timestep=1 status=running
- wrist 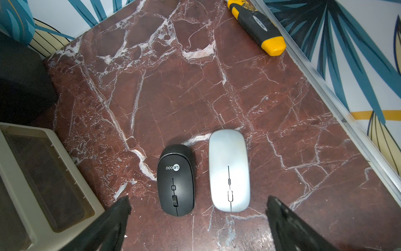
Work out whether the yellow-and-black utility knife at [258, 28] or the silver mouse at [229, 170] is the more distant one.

The yellow-and-black utility knife.

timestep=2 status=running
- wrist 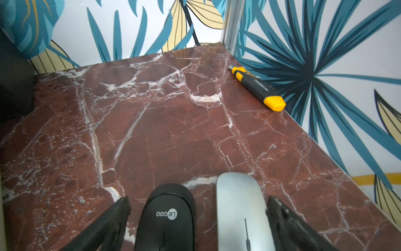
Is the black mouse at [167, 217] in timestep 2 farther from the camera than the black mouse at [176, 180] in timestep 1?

Nope.

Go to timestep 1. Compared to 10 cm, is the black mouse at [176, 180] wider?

Nope.

